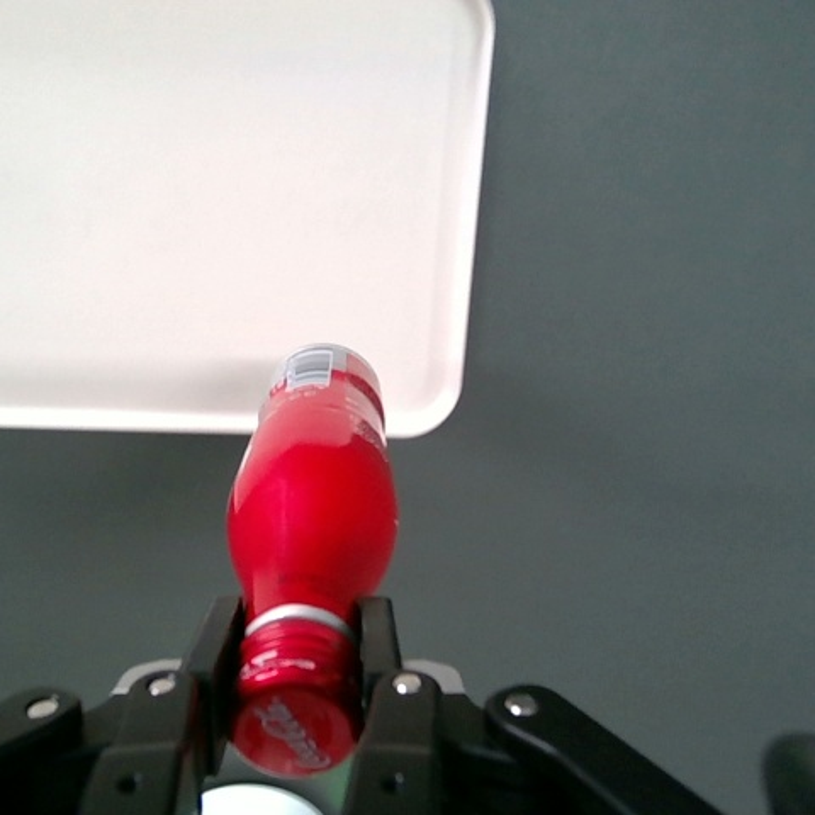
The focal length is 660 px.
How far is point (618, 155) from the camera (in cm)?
38.9
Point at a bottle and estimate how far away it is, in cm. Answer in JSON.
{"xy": [313, 505], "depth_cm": 17.5}
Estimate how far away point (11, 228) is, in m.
0.39
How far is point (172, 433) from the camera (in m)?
0.44
